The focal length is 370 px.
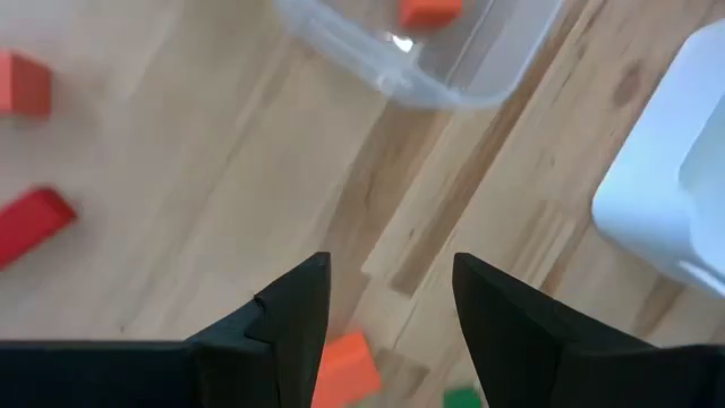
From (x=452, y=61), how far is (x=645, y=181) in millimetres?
152

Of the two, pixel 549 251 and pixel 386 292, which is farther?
pixel 549 251

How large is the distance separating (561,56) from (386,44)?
0.429 ft

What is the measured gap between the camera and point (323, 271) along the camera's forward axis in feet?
0.30

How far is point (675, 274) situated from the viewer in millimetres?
280

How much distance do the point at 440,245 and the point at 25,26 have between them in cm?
28.3

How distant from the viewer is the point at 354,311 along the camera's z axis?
261 mm

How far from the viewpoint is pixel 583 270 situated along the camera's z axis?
293 millimetres

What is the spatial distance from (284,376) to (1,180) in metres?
0.25

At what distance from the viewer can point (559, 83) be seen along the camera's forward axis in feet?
0.88

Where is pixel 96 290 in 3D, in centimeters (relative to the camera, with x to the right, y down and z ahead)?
(-16.8, 5.2, 22.8)

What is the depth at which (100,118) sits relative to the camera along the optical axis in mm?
216

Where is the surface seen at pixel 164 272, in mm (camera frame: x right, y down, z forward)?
(-128, 42, 234)

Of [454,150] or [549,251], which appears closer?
[454,150]

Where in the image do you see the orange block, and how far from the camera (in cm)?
[344, 368], 24.0 cm

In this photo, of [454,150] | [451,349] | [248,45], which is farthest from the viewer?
[451,349]

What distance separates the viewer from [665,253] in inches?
9.48

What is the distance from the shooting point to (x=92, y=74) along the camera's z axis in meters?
0.21
